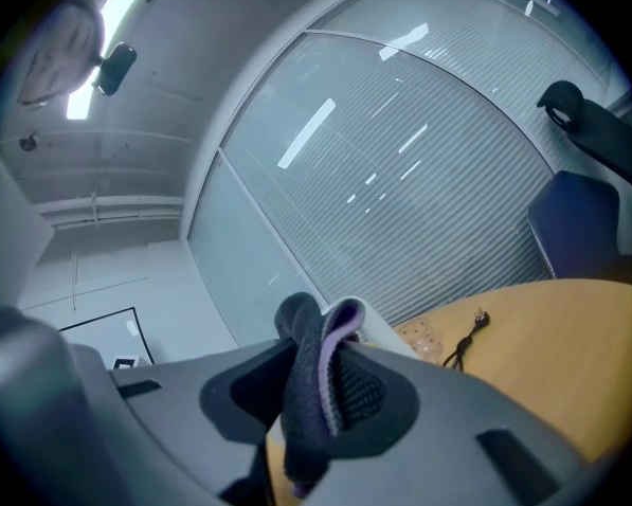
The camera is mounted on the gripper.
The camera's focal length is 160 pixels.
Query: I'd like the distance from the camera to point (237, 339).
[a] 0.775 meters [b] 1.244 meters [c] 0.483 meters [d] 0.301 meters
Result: b
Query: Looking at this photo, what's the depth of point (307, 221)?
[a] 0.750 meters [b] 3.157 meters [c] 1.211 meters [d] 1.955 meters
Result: a
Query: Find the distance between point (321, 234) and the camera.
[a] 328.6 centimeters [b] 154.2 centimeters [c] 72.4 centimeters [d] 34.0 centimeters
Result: c
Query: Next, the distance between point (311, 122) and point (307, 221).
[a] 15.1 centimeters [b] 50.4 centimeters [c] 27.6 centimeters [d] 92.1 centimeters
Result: b
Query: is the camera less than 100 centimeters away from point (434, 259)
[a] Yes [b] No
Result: a
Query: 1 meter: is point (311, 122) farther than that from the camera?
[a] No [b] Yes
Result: a
